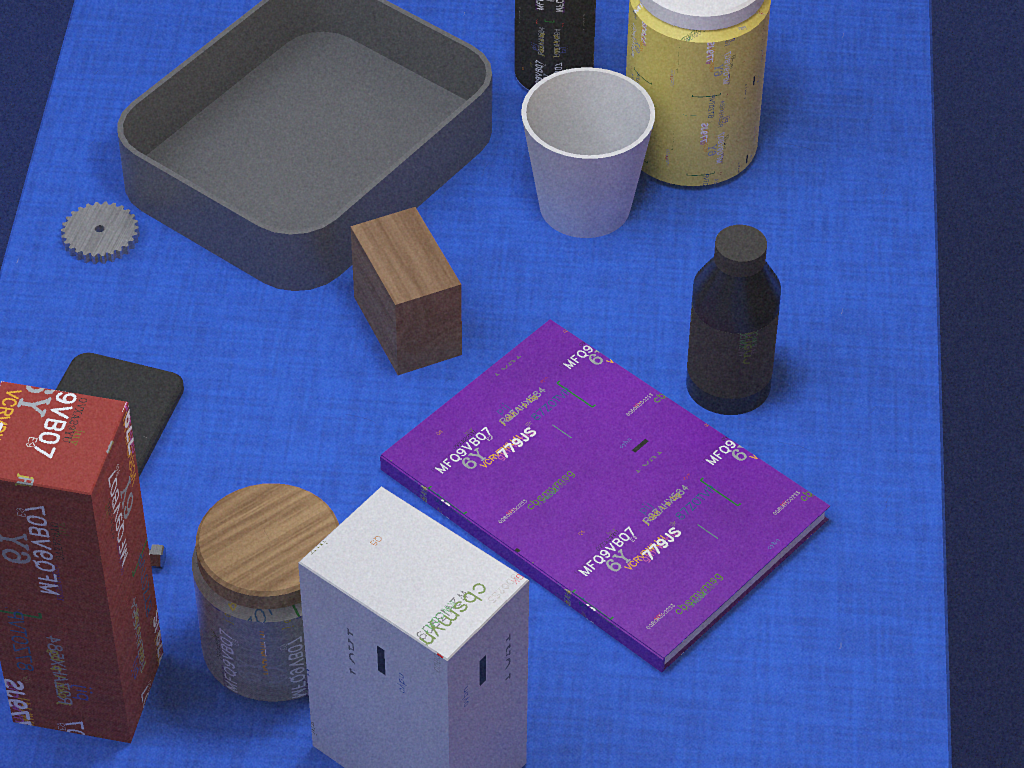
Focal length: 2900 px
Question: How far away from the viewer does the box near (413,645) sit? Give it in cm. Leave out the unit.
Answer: 144

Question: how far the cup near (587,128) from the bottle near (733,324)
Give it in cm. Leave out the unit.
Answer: 23

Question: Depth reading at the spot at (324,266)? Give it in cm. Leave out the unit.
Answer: 181

